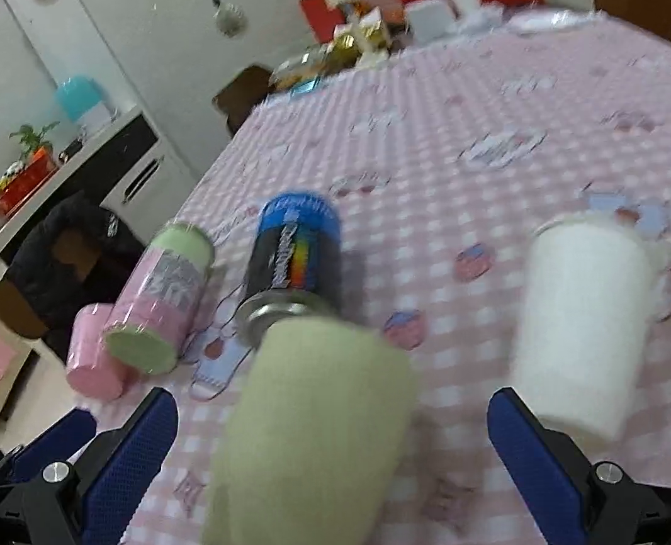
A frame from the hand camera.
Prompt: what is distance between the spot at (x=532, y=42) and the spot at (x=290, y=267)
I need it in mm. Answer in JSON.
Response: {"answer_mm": 625}

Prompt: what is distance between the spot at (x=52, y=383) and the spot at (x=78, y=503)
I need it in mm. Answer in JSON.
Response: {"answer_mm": 2384}

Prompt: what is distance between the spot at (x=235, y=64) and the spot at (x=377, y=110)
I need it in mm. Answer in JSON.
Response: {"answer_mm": 986}

